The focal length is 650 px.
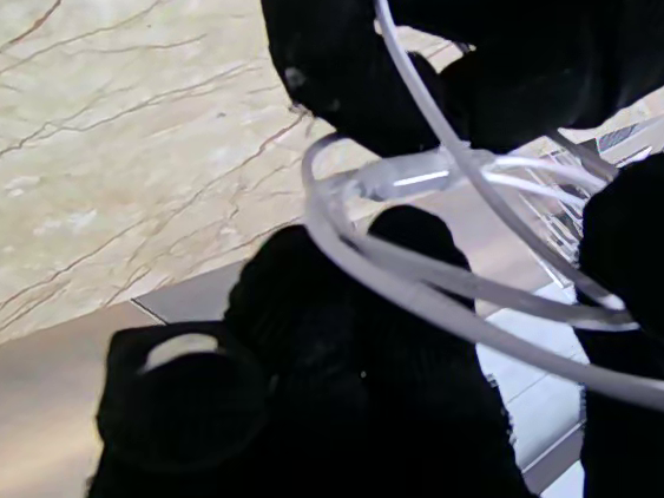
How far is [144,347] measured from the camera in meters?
0.091

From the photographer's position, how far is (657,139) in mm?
1012

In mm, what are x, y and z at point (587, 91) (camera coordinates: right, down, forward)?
(54, -34, 128)

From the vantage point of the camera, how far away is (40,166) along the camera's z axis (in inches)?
13.83

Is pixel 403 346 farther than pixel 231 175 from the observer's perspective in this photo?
No

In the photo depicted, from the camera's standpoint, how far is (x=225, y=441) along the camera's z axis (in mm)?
84

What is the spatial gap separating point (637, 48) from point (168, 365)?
10.5cm

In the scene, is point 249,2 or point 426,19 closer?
point 426,19

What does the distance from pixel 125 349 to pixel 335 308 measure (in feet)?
0.094

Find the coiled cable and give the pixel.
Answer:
(481,288)

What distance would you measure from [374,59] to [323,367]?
6.1cm

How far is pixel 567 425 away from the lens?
0.634 meters

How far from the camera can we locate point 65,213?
391 millimetres

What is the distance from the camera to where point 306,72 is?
127mm

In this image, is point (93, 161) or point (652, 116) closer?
point (93, 161)

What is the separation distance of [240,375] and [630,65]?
0.098 metres

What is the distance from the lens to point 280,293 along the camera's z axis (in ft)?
0.332

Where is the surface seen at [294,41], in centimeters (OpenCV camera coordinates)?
(-0.6, -3.8, 12.2)
